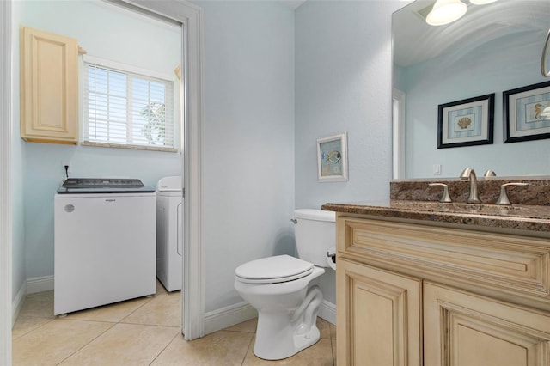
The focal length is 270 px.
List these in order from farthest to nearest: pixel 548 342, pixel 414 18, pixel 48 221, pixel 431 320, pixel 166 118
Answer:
pixel 166 118 → pixel 48 221 → pixel 414 18 → pixel 431 320 → pixel 548 342

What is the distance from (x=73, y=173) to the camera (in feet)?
8.04

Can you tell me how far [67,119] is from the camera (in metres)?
2.21

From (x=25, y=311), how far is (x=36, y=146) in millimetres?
1336

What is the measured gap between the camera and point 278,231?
210 cm

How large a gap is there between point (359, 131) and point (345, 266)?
3.07 feet

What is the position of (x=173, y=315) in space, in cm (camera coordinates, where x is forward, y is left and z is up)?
(196, 75, -98)

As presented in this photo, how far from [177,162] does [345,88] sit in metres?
2.05

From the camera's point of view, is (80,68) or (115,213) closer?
(115,213)

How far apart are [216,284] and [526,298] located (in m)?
1.57

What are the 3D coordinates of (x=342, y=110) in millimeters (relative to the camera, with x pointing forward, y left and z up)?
(1777, -452, 487)

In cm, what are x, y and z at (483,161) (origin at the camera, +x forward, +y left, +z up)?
(117, -92, 10)

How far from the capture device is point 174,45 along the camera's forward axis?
9.91 ft

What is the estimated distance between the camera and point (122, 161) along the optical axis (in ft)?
8.83

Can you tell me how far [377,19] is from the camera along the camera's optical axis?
1.57m

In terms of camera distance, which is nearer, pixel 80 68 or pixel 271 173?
pixel 271 173

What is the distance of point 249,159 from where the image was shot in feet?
6.37

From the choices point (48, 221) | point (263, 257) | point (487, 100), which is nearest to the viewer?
point (487, 100)

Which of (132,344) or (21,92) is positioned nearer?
(132,344)

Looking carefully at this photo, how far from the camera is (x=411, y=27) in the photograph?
4.68 feet

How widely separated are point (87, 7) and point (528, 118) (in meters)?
3.44

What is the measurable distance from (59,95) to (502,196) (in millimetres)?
3022

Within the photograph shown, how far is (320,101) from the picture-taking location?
1.94 m
